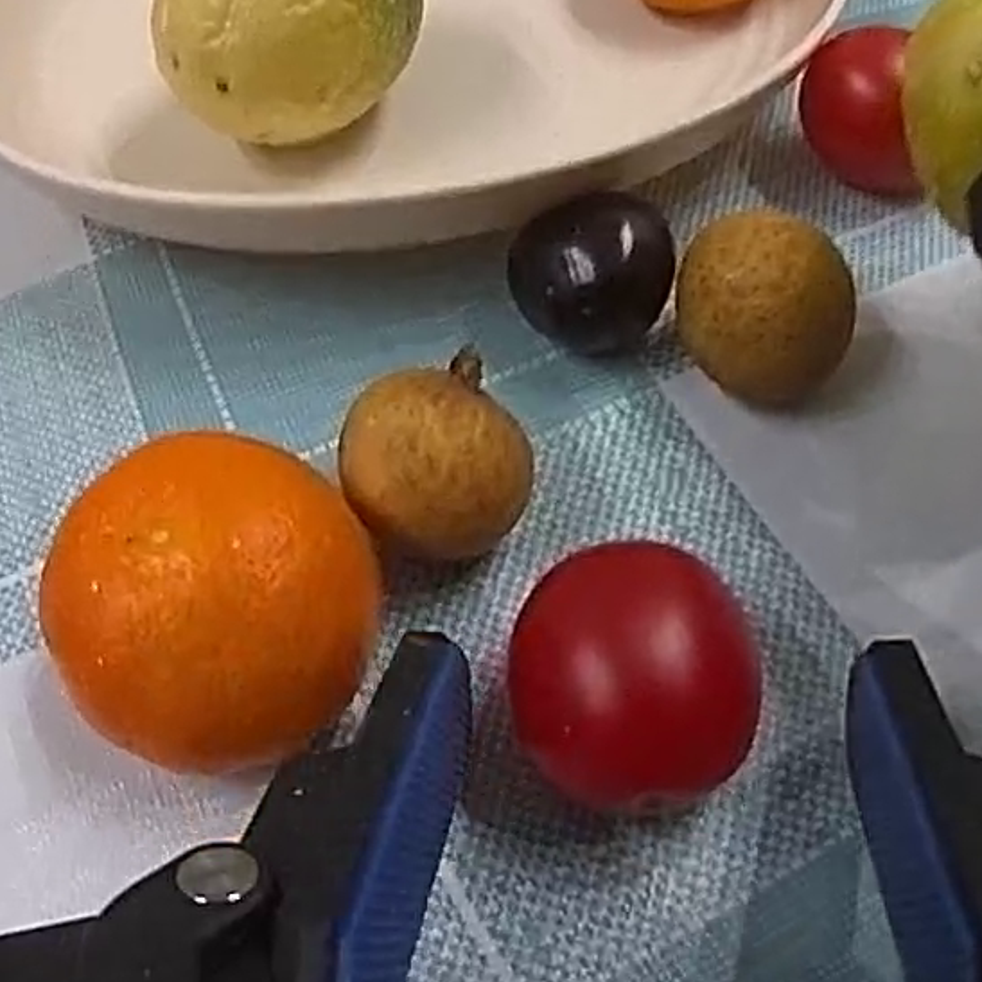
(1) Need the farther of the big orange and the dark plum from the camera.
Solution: Of the big orange and the dark plum, the one sitting further away is the dark plum.
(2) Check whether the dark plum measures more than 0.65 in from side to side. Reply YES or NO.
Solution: YES
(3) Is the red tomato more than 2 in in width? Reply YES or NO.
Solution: NO
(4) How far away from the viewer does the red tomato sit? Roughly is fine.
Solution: The range from the camera to the red tomato is 5 in.
